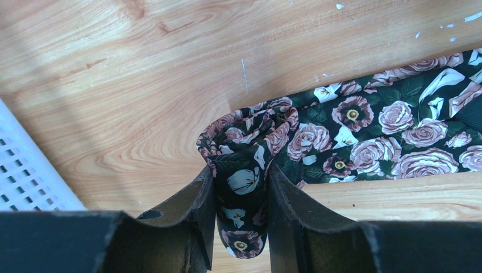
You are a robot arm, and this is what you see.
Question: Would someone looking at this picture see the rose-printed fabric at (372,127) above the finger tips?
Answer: Yes.

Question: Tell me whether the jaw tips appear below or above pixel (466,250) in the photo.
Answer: In the photo, the jaw tips are above pixel (466,250).

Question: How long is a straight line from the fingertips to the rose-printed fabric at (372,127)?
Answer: Distance is 3 in.

